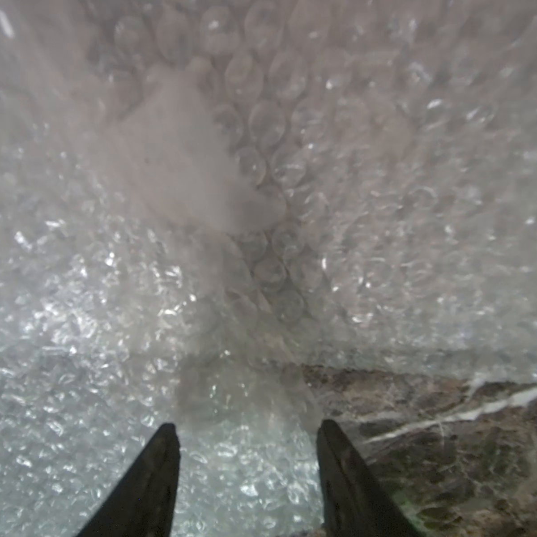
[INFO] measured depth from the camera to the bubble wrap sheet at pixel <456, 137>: 76 millimeters
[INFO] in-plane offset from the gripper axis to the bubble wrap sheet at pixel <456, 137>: right 52 millimeters, up 81 millimeters
